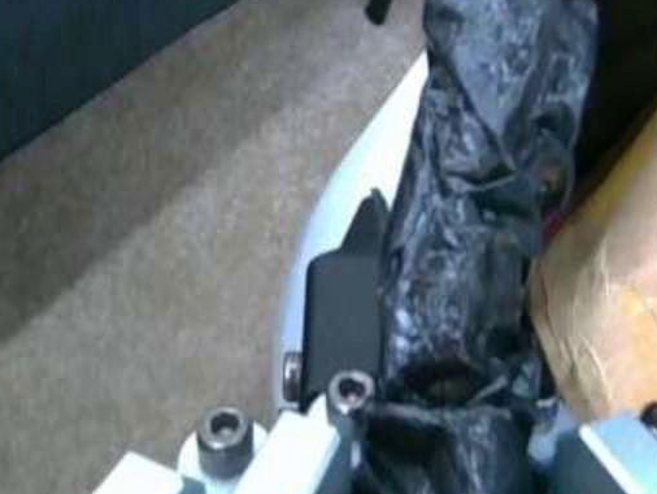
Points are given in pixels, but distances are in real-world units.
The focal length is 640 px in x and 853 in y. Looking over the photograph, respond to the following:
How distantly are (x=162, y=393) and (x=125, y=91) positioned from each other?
0.23 meters

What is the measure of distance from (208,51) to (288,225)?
6.72 inches

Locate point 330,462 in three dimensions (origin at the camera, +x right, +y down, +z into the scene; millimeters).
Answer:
(0, 21, 82)

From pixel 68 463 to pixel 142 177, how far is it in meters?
0.20

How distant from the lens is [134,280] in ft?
1.79

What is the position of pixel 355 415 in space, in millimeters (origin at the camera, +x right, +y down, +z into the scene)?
(4, 17, 89)

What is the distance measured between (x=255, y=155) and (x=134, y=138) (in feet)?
0.37

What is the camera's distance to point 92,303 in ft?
1.74

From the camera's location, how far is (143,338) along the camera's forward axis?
1.738 feet

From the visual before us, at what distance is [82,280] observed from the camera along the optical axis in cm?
53.3

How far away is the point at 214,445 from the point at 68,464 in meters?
0.44

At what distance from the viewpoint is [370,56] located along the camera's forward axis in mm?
698

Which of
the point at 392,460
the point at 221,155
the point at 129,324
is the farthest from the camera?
the point at 221,155

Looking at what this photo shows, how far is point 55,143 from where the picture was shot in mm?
574

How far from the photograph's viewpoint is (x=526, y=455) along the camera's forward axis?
0.09 meters

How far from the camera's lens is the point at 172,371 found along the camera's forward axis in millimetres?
526

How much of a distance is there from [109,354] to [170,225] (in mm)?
104

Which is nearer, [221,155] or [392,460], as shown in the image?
[392,460]

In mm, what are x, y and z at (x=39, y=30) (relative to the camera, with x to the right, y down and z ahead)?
(-134, -76, 298)

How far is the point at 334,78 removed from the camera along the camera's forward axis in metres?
0.68

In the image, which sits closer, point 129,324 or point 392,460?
point 392,460

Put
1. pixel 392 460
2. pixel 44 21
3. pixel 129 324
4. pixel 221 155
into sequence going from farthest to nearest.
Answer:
pixel 221 155 > pixel 129 324 > pixel 44 21 > pixel 392 460
